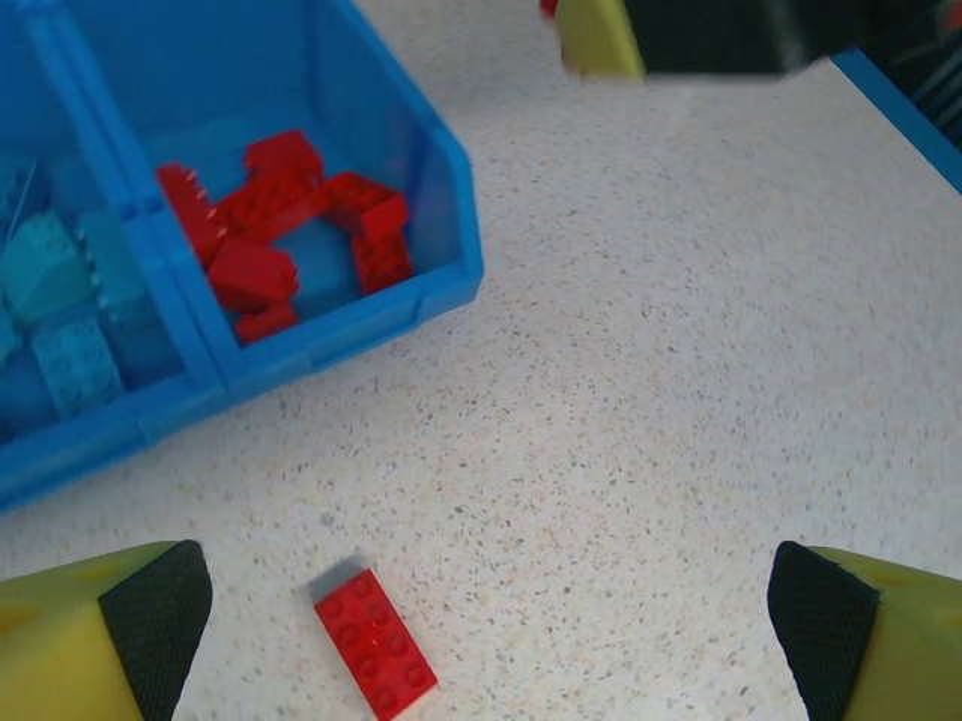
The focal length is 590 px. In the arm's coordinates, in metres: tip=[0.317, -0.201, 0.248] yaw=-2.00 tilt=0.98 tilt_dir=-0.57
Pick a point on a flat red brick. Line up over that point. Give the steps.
Flat red brick: at (376, 643)
Going straight down, the gripper lands at: (396, 639)
Offset right in the image ≈ -0.009 m
Offset up in the image ≈ -0.002 m
Image right, in the arm's axes = (cos(yaw), sin(yaw)) = (cos(-2.00), sin(-2.00)) = (-0.416, -0.909)
Image up, in the arm's axes = (-sin(yaw), cos(yaw)) = (0.909, -0.416)
Move = offset right × image right + offset up × image up = -0.009 × (-0.416, -0.909) + (-0.002) × (0.909, -0.416) = (0.002, 0.009) m
New position = tip + move = (0.317, -0.201) + (0.002, 0.009) = (0.319, -0.192) m
Length of the move = √(0.002² + 0.009²) = 0.009 m
Already lined up (within 0.02 m)? 0.009 < 0.02, so yes
